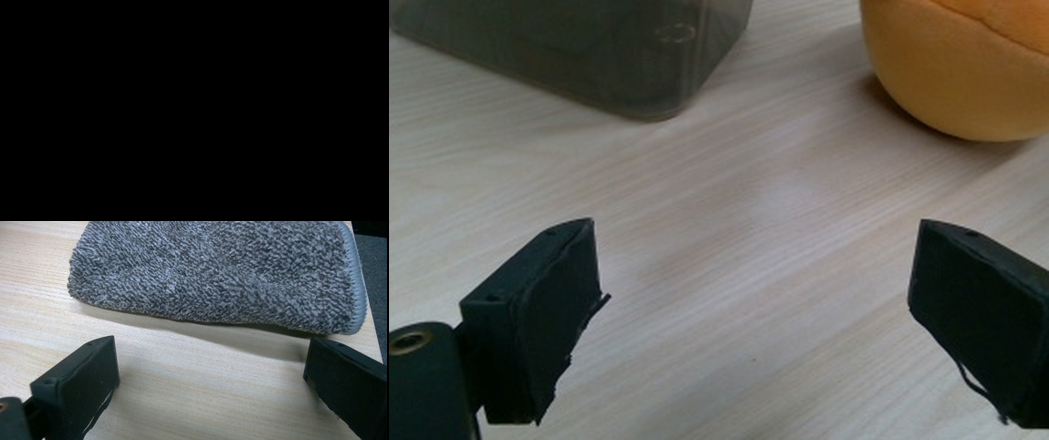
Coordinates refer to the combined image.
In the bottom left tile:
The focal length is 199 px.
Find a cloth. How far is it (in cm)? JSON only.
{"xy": [214, 271], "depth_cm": 9.9}
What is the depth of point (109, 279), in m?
0.11
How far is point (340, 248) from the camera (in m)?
0.09
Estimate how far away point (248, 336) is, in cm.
10.7
